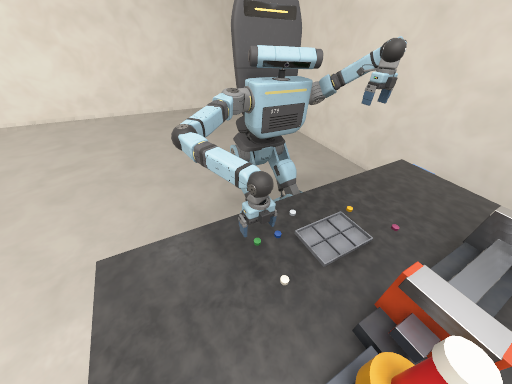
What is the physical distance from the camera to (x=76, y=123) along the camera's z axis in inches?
151.47

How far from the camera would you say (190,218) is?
6.737ft

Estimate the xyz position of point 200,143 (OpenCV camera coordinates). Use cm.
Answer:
(-18.7, -16.3, 69.4)

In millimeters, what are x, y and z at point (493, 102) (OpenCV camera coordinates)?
(1991, -750, 1727)

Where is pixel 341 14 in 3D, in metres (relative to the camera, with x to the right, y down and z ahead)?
(1.105, -2.294, 2.661)

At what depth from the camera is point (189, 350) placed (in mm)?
484

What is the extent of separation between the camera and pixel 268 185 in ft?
1.845

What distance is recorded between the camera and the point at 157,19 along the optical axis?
12.206 feet

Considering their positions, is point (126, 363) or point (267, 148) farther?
point (267, 148)

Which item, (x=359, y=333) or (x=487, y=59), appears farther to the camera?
(x=487, y=59)

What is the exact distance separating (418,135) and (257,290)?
2.601 m

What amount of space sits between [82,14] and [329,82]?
4.382 meters

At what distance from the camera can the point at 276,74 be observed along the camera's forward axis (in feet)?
4.003

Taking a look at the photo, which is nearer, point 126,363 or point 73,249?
point 126,363

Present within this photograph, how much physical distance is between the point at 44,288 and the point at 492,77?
381.8cm

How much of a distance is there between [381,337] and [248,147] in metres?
1.173

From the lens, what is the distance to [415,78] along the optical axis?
2.153m

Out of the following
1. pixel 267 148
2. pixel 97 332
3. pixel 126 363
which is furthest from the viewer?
pixel 267 148

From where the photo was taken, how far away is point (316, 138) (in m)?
3.636

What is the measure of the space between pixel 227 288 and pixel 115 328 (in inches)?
11.31

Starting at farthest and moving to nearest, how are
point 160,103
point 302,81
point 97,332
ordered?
point 160,103 → point 302,81 → point 97,332

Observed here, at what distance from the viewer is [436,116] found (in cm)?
208.3

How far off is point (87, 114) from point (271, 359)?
518.8cm
